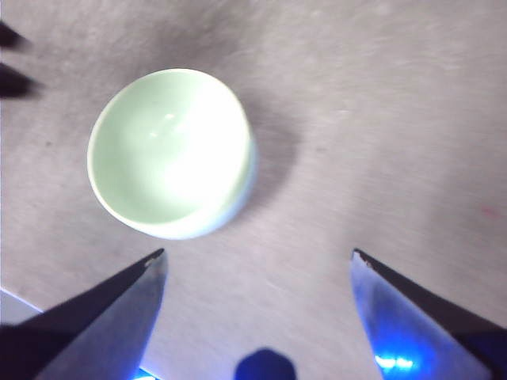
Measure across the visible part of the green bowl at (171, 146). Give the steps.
Physical span ~ 14.5 cm
Edge pixels: (146, 76), (194, 236)
Span in the image = sqrt((194 - 146)**2 + (236 - 76)**2) = 167 px
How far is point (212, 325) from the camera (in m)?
0.326
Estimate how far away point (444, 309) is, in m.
0.080
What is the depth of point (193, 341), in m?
0.324
